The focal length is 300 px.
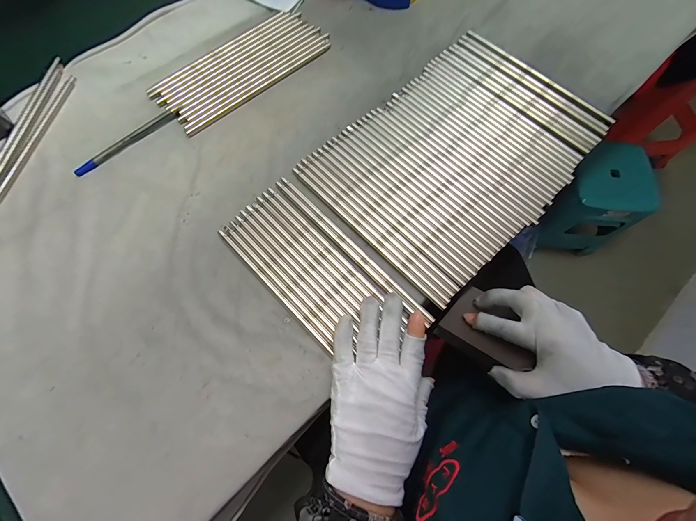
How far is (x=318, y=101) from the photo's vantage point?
1.271ft

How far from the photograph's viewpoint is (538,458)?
19.2cm

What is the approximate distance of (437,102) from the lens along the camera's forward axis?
0.38 meters

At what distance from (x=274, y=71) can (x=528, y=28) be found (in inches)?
15.02

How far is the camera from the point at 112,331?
29.4 centimetres

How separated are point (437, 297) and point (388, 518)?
0.18m

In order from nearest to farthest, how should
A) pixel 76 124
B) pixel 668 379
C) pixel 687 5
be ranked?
1. pixel 668 379
2. pixel 76 124
3. pixel 687 5

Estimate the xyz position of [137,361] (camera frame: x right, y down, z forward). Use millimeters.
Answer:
(-201, 97, 286)

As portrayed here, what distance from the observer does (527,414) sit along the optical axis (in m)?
0.24

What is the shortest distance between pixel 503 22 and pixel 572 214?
0.72 meters

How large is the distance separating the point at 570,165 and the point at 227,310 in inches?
16.44

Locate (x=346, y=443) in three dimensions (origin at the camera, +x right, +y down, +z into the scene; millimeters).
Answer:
(-1, 148, 241)

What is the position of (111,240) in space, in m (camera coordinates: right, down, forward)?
(-0.253, -0.022, 0.320)

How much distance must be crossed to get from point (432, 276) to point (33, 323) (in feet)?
1.31

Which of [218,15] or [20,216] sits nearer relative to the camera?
[20,216]

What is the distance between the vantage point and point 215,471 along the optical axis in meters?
0.26

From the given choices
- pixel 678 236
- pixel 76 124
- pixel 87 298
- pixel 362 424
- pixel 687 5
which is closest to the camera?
pixel 362 424

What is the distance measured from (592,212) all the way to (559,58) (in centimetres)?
65.3

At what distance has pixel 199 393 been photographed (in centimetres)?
27.7

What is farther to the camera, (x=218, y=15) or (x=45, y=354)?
(x=218, y=15)

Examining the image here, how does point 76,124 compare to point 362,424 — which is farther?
point 76,124

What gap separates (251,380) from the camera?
280 mm

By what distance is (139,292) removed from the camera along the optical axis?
0.30 meters
